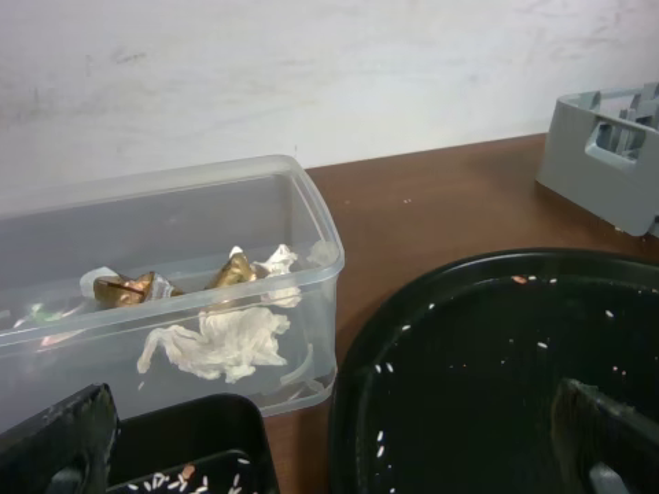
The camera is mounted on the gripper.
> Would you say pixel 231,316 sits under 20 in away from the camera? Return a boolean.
True
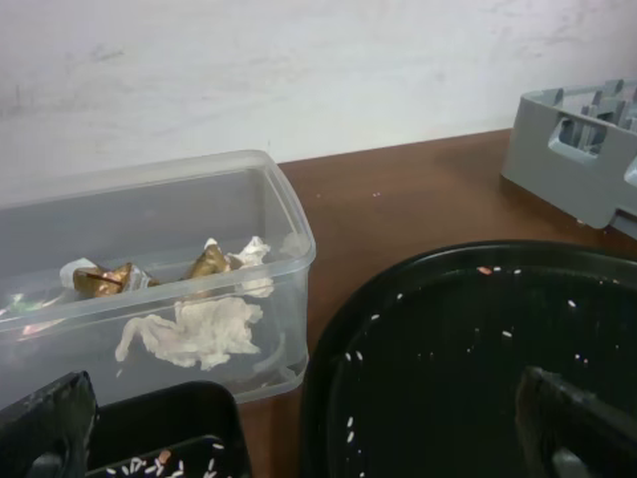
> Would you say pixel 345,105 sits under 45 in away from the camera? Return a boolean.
True
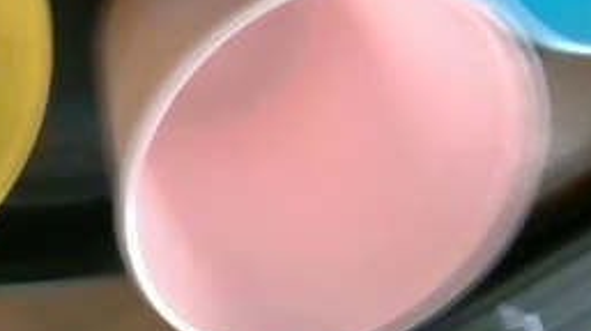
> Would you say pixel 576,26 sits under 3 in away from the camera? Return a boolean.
False
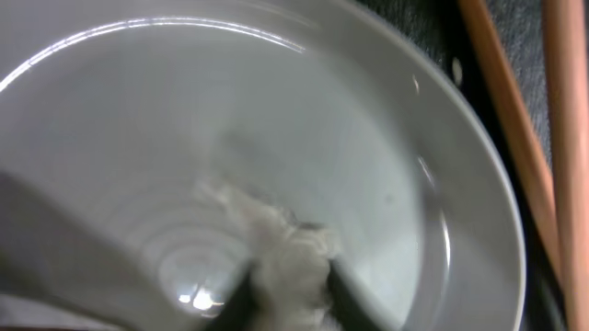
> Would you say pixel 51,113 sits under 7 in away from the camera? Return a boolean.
True
